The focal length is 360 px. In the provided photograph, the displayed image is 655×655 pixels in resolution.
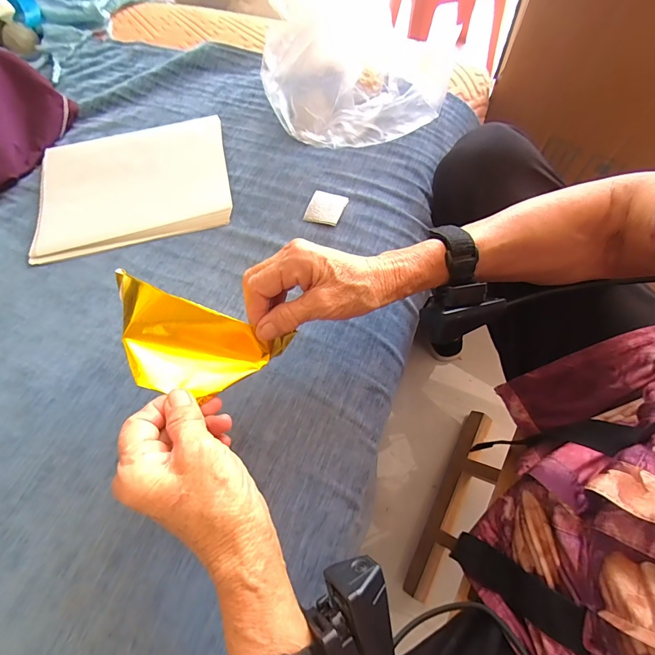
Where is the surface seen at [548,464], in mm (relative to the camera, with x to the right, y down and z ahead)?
(180, 112, 290)

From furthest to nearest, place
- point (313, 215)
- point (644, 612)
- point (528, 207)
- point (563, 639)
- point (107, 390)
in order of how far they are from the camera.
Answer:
1. point (313, 215)
2. point (107, 390)
3. point (528, 207)
4. point (563, 639)
5. point (644, 612)

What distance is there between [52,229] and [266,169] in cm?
28.6

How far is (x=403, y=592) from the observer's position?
59.2 centimetres

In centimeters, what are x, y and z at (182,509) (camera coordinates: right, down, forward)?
(-8.2, 10.3, 20.1)

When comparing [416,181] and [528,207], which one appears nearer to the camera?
[528,207]

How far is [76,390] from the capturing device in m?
0.36

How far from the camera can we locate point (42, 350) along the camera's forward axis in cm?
38.5

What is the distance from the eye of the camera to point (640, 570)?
0.636 feet

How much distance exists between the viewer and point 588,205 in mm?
297

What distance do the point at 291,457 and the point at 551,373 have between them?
0.899 ft

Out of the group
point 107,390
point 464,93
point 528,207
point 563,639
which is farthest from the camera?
point 464,93

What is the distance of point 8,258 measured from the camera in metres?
0.45

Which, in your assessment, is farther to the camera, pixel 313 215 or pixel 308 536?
pixel 313 215

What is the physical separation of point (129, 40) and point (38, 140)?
267 millimetres

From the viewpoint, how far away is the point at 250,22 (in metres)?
0.63

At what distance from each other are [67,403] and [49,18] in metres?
0.69

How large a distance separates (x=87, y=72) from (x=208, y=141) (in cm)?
30.8

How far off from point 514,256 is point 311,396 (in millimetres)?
218

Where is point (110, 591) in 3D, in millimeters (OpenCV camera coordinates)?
(-173, 210, 283)

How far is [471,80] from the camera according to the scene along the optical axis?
532 mm

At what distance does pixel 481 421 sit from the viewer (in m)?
0.68

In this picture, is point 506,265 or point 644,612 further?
point 506,265
